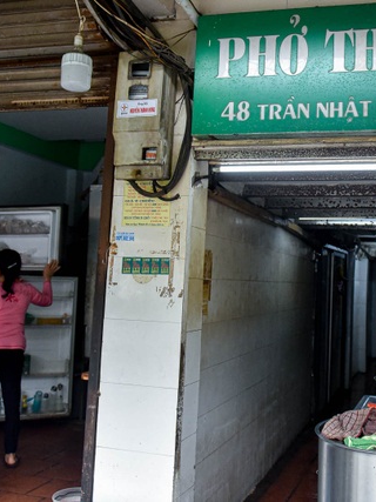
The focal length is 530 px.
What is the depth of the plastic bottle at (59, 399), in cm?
603.9
